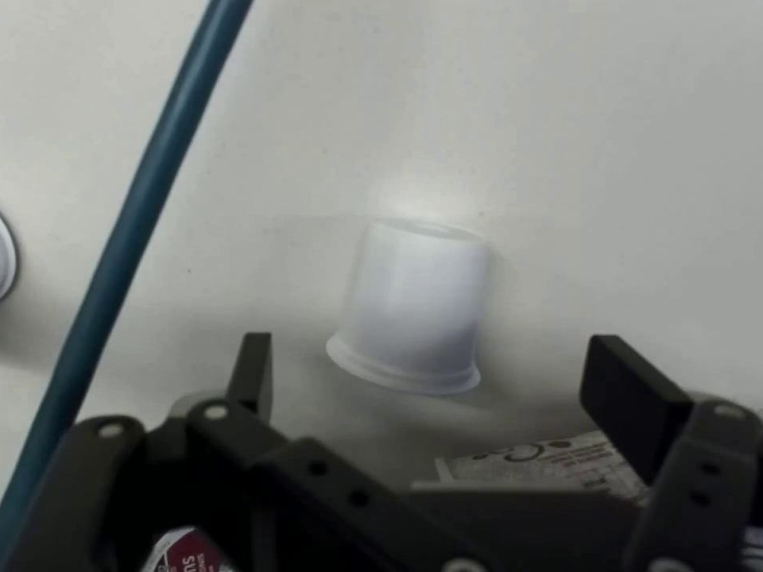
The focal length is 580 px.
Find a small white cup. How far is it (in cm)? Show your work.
Pixel: (416, 305)
Edge pixels: (344, 297), (482, 316)
Span in the image = sqrt((482 - 344)**2 + (316 - 297)**2) = 139 px
True span ~ 4.3 cm
Distance from the camera = focal length * true span / span in the image = 580 * 4.3 / 139 = 17.9 cm
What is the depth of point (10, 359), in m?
0.23
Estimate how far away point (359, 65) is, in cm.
17.8
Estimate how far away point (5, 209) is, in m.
0.20
